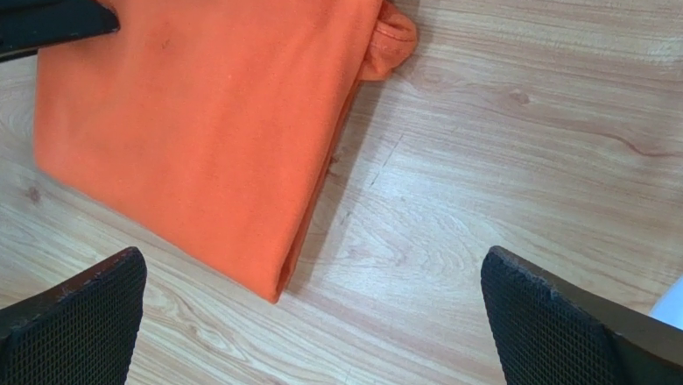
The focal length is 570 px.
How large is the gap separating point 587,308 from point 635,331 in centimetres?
1.1

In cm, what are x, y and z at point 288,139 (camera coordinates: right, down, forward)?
(-2.8, -2.8, 29.9)

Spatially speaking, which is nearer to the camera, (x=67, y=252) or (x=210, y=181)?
(x=210, y=181)

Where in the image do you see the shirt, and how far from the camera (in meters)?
[250, 192], 0.311 meters

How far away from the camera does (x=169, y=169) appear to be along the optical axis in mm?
334

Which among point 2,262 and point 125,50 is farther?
point 2,262

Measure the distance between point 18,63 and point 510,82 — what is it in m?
0.387

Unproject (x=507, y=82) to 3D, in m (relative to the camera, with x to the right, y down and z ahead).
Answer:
(0.081, -0.054, 0.281)

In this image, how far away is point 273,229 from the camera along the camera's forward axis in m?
0.307

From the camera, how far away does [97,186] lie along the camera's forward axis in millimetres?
364

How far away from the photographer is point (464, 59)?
290 mm

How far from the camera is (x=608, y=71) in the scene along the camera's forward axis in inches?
10.28

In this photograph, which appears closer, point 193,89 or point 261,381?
point 193,89

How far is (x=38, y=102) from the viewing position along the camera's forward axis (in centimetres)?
38.0

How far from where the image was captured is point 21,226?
44.7 centimetres

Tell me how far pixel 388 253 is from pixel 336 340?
0.060m

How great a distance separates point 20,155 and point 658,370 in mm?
482

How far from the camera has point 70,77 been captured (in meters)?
0.366
